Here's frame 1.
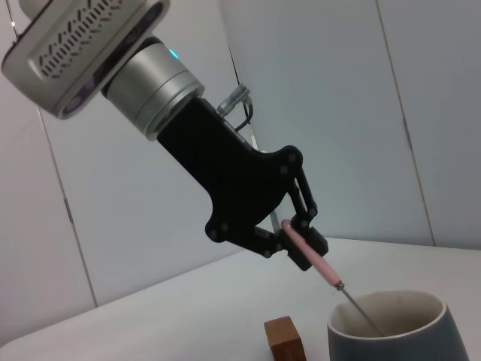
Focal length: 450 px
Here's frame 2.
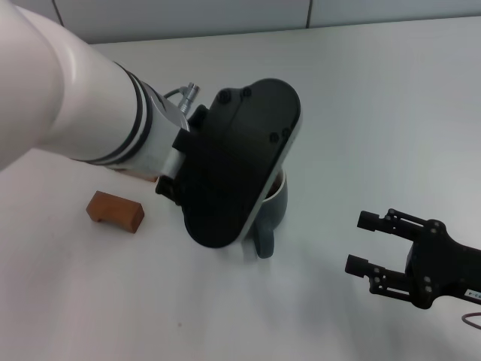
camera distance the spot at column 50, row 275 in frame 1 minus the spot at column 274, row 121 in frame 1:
-167 millimeters
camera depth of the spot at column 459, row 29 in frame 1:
600 millimeters
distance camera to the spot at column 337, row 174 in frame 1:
876 millimeters
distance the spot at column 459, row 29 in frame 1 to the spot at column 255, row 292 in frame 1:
468 millimeters
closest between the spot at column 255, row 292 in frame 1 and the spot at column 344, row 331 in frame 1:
the spot at column 344, row 331 in frame 1
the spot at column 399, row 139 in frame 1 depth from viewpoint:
728 millimeters
